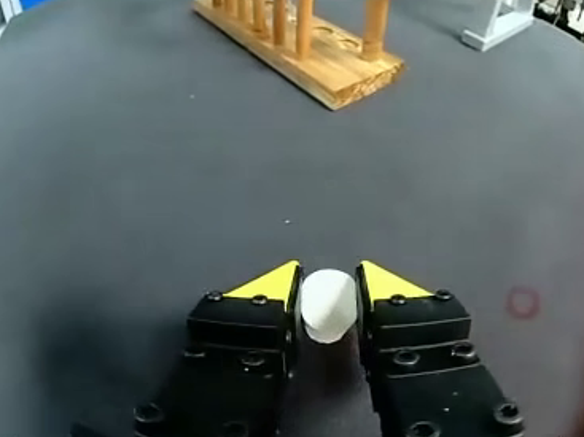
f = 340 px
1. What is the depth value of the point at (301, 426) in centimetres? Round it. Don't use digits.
Ten centimetres.
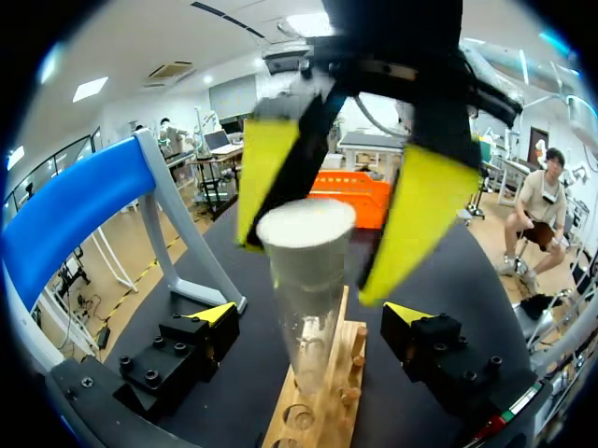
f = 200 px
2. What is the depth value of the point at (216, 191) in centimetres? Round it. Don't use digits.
One hundred ninety-one centimetres.
